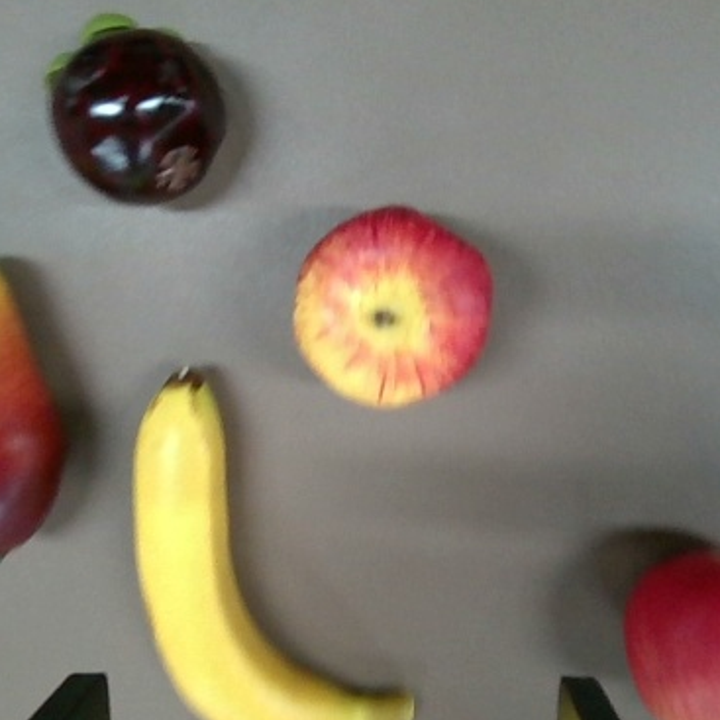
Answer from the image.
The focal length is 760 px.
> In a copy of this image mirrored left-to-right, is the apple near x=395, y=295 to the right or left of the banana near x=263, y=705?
Left.
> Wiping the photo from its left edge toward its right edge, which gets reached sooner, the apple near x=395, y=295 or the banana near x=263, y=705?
The banana.
